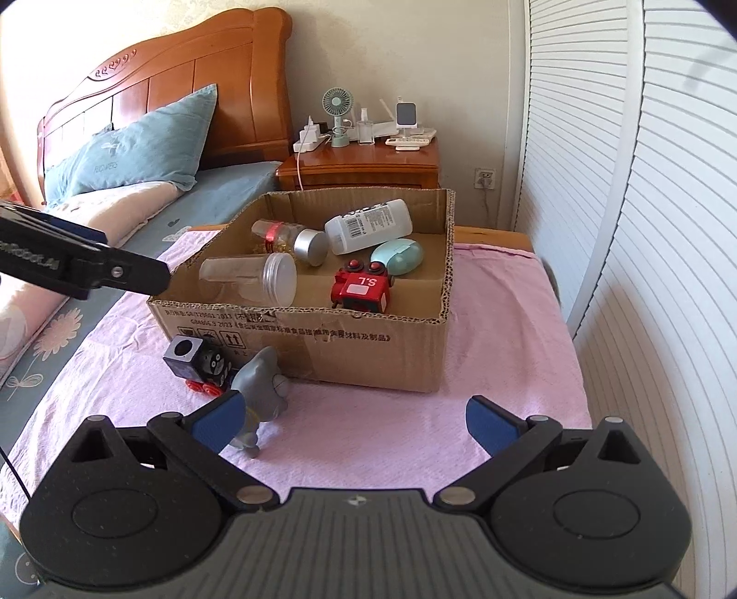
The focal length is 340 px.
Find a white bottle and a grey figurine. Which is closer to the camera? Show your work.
White bottle: pixel (380, 223), depth ≈ 35.4 cm
Grey figurine: pixel (259, 381), depth ≈ 22.5 cm
Depths: 22.5 < 35.4
Closer: grey figurine
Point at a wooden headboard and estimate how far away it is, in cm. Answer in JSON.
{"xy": [234, 50], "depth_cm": 88.1}
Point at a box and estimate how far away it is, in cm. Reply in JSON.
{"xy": [397, 348], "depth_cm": 22.5}
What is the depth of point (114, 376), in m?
0.30
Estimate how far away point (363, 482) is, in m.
0.21
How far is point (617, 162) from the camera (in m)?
0.39
